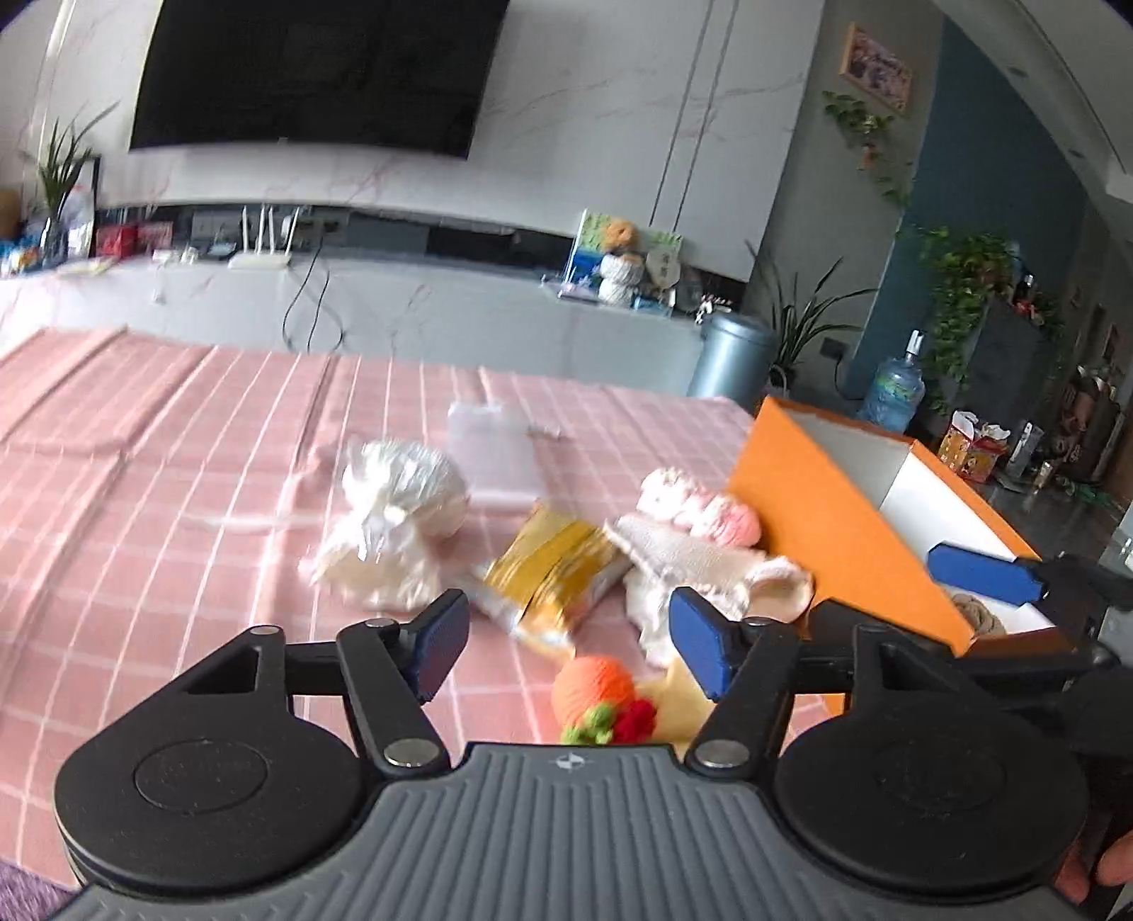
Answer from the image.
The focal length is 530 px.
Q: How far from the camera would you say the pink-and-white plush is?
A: Approximately 37.3 cm
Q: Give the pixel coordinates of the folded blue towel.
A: Not in frame
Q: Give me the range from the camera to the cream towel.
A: Approximately 33.3 cm
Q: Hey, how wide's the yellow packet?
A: Approximately 6.2 cm
